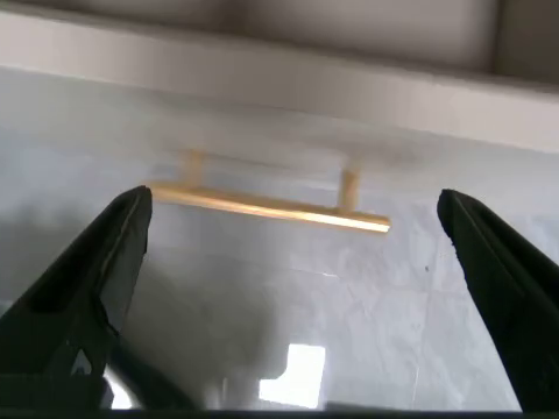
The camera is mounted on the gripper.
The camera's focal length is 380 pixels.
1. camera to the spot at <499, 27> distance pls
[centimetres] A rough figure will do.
32 centimetres
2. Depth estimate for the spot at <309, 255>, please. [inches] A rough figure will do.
25 inches
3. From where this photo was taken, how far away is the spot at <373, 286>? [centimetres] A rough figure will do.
64 centimetres
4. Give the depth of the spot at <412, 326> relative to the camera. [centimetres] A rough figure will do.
63 centimetres
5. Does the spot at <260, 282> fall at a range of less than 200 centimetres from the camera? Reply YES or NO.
YES
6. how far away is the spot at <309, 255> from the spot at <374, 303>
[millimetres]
133 millimetres
